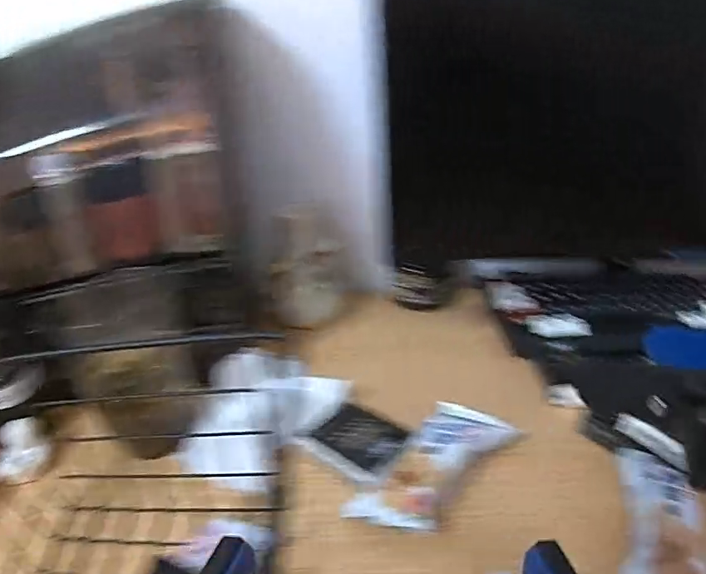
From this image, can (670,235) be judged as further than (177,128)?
Yes

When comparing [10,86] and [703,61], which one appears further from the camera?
[10,86]

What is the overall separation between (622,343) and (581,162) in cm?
17.8

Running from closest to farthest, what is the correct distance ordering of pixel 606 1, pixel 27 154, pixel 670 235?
pixel 606 1 → pixel 27 154 → pixel 670 235

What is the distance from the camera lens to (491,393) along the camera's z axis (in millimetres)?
384

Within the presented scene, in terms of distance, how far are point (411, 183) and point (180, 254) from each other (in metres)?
0.17

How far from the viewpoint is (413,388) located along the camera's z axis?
1.299ft

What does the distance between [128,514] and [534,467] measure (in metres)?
0.28

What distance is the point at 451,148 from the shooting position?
1.104ft

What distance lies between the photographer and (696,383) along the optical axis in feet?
0.37

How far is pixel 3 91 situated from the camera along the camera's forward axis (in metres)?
0.33

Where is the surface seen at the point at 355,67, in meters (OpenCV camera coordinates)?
(0.000, -0.210, 0.453)

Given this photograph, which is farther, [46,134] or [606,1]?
[46,134]

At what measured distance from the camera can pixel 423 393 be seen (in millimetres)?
390

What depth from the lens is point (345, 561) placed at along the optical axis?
25.5 centimetres

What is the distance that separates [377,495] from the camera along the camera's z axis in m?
0.28

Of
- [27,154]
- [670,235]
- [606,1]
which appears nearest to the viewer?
[606,1]

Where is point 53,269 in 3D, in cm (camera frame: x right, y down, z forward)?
(-23.9, -2.7, 36.2)

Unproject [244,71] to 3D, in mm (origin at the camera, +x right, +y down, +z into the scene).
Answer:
(-103, -209, 449)

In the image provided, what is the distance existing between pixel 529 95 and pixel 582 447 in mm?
249

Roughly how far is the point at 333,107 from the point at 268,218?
128 mm

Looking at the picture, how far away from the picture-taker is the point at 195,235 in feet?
1.19

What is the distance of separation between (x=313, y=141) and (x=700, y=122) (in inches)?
13.49
